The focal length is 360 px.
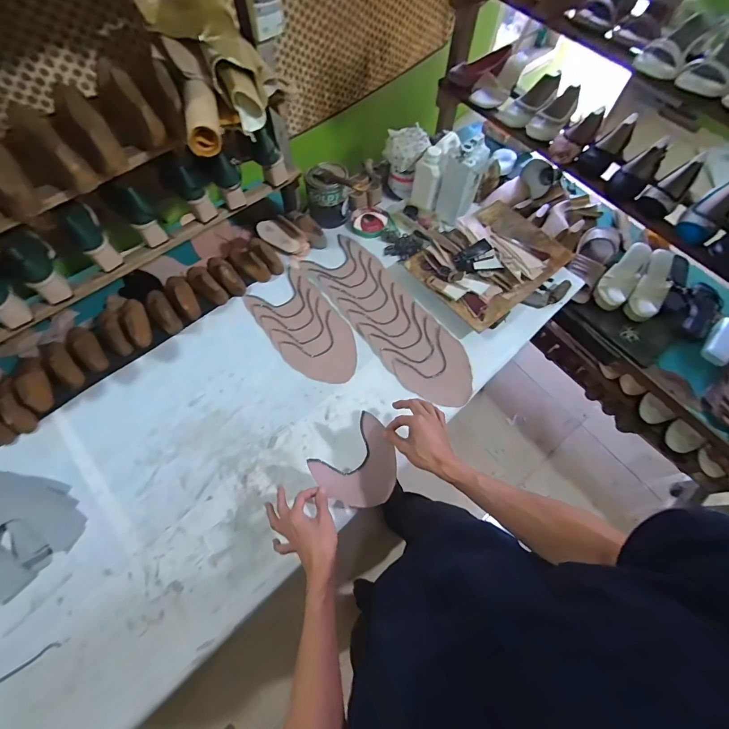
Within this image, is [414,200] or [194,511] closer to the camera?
[194,511]

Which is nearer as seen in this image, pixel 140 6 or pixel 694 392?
pixel 140 6

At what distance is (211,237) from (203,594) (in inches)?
40.34

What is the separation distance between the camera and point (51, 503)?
0.68m

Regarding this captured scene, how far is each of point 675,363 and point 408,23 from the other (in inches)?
55.71

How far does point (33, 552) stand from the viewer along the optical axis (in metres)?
0.64

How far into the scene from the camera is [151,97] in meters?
0.88

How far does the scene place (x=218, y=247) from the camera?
3.785 ft

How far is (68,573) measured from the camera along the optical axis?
25.50 inches

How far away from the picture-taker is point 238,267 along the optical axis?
91.5 centimetres

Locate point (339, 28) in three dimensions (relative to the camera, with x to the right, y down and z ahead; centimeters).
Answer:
(-7.7, -103.3, 110.1)

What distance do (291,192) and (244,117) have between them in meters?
0.47

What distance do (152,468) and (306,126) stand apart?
1207 millimetres

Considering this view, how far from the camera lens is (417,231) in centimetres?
92.0

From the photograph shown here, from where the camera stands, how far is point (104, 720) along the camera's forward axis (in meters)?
0.56

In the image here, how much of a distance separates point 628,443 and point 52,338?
2097 mm

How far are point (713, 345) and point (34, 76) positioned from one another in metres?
1.76

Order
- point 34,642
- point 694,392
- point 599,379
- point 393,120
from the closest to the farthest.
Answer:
1. point 34,642
2. point 694,392
3. point 599,379
4. point 393,120

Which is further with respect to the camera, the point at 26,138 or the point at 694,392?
the point at 694,392

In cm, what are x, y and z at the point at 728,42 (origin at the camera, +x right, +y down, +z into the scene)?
(71.7, -63.4, 70.5)

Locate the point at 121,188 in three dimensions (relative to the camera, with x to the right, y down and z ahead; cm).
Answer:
(-49.4, -35.8, 72.7)

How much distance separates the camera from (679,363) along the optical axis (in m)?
1.01

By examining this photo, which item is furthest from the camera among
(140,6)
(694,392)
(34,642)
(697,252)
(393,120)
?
(393,120)
